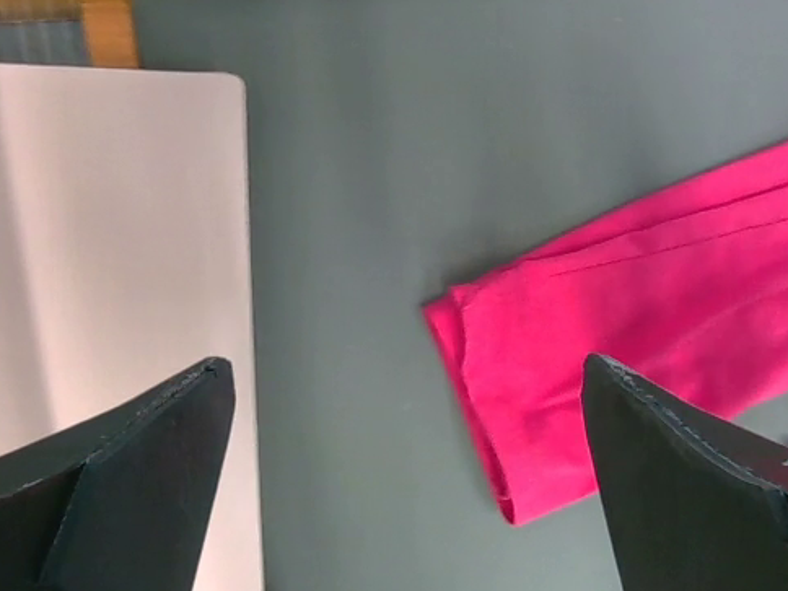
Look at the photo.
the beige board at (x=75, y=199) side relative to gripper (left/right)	left
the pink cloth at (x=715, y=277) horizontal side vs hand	right
